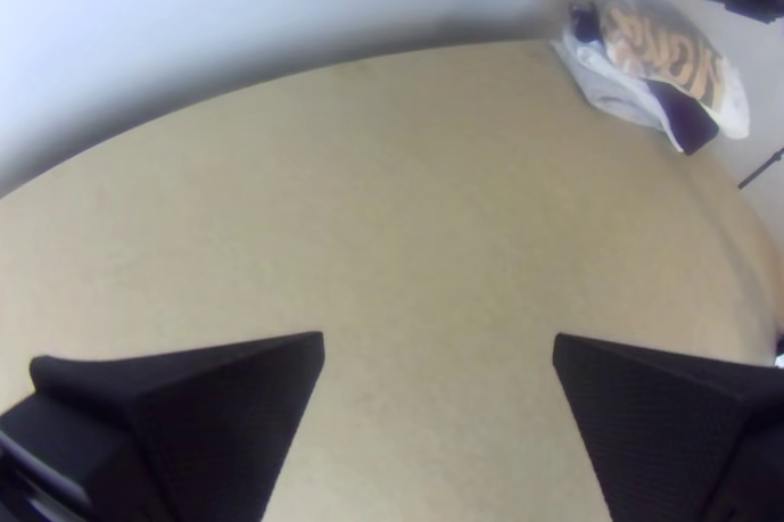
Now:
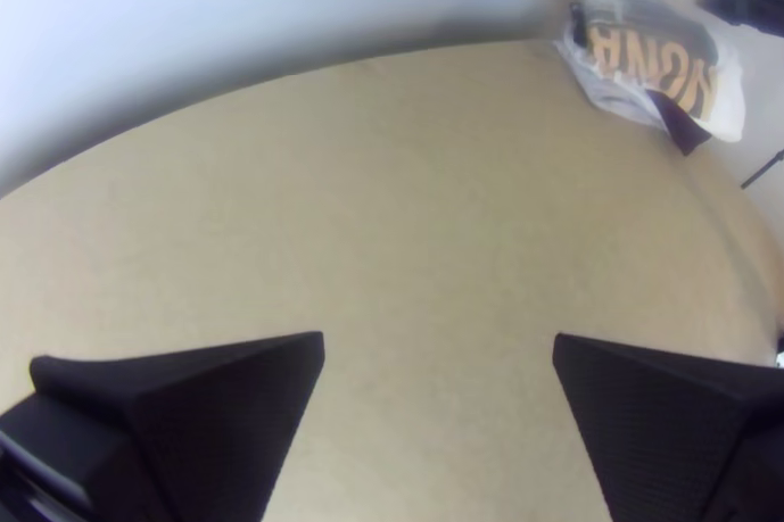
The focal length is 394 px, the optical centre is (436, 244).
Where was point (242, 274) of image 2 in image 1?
[237, 278]
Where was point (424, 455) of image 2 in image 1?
[422, 461]
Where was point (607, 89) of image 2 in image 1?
[605, 88]
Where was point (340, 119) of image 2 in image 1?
[336, 121]
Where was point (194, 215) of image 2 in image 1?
[188, 218]
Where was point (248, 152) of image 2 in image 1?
[243, 154]
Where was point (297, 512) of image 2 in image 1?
[293, 519]
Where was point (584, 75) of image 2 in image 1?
[583, 75]
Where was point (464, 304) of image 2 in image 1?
[462, 308]
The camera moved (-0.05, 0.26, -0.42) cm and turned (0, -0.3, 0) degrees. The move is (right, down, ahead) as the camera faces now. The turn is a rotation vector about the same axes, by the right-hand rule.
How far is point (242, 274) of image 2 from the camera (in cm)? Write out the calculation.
Match in image 1: (237, 278)
Lens distortion: too large to triangulate
Depth: about 26.3 cm
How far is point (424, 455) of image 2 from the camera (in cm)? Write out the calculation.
Match in image 1: (422, 461)
Lens distortion: too large to triangulate
Depth: about 24.0 cm
